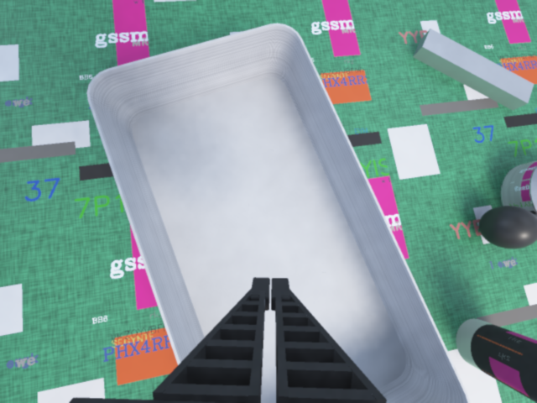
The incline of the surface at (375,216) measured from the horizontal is 90°.
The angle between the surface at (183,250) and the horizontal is 0°.
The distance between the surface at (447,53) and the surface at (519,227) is 20.2cm.
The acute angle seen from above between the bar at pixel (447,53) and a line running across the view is 27°.
